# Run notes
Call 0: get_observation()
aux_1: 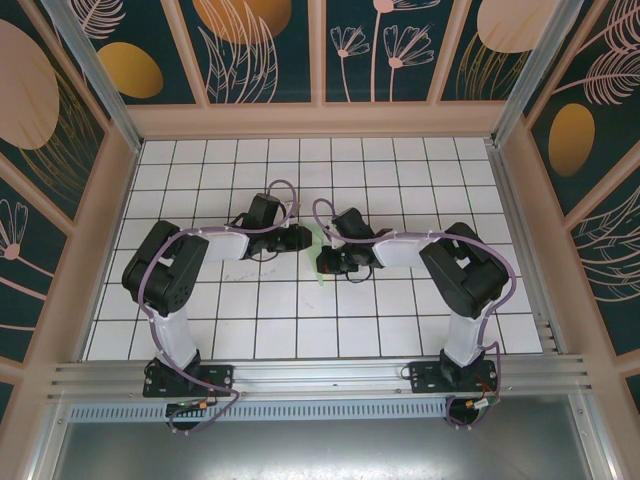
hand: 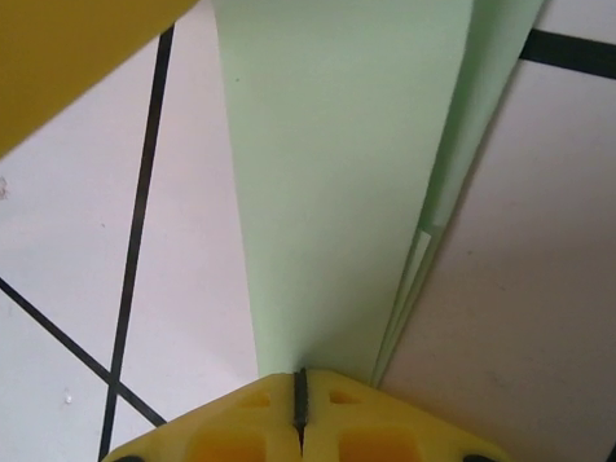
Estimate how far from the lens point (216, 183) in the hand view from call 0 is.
102mm
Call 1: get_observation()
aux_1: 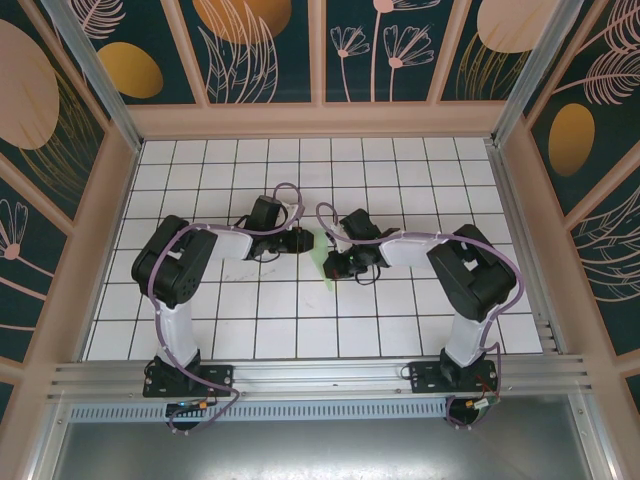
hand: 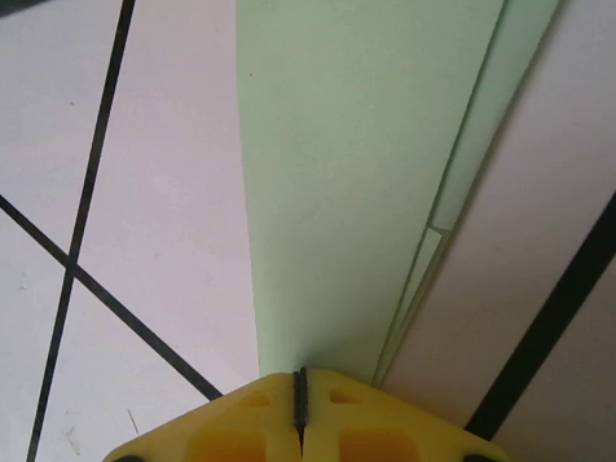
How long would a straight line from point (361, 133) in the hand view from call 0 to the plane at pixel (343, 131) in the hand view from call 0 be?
3mm
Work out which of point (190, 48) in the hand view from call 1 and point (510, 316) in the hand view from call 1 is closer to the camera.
point (510, 316) in the hand view from call 1
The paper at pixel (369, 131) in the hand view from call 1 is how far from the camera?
80mm
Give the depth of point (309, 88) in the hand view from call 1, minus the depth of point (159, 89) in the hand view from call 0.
-22mm
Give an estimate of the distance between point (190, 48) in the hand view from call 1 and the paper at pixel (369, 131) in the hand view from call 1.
43mm
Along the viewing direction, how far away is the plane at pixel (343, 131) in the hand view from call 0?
82mm
